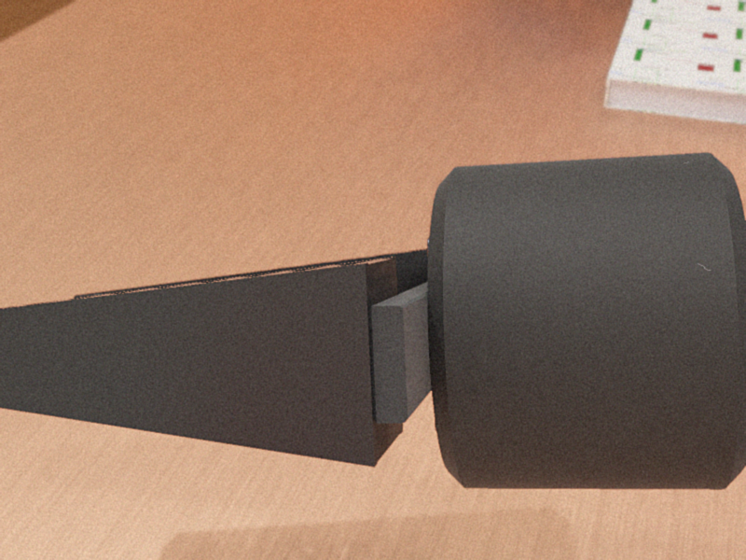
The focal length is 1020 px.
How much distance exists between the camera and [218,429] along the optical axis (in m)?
0.192

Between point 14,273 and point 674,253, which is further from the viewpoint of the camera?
point 14,273

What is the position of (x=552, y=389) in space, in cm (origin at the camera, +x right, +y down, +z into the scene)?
(3.5, 2.2, 20.0)

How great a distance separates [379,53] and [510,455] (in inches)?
19.88

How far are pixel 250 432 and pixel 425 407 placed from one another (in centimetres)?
19.2

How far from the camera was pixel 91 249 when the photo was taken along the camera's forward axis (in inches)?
18.42

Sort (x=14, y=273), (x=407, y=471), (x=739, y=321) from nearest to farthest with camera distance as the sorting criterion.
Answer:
1. (x=739, y=321)
2. (x=407, y=471)
3. (x=14, y=273)

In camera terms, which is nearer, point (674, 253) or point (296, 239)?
point (674, 253)

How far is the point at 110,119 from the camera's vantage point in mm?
590

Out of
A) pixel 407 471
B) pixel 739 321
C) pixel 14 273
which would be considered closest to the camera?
pixel 739 321

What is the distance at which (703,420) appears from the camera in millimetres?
197

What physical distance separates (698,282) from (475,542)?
0.154 metres

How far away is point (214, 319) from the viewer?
0.191m

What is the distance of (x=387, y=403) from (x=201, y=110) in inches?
17.75

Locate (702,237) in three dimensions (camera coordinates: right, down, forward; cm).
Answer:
(6.4, -0.8, 19.7)

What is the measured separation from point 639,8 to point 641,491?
0.452 meters

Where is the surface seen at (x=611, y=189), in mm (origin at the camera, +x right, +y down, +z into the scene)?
(49, -19, 208)

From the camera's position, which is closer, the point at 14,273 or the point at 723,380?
the point at 723,380

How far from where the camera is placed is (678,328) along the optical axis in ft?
0.634

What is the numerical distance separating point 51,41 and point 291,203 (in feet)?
0.958

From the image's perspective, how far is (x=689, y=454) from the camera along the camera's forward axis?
202mm

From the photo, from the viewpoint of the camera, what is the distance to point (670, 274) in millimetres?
195

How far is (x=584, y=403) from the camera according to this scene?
0.199 metres
